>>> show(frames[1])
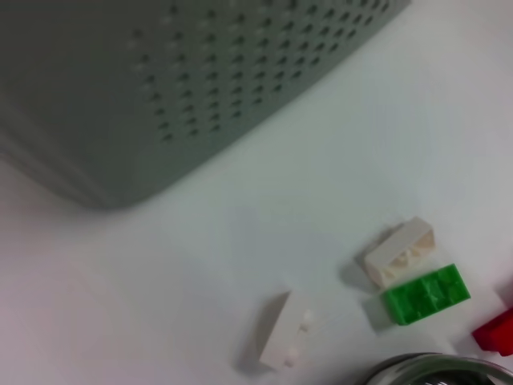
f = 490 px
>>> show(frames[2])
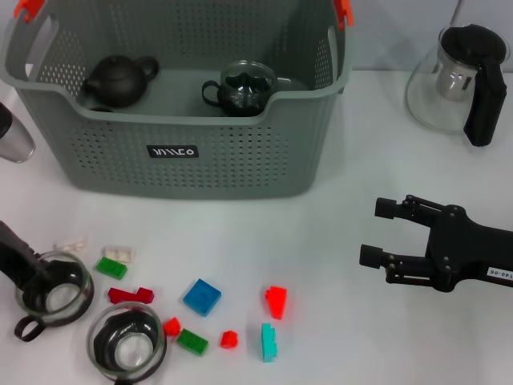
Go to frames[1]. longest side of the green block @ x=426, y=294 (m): 0.035
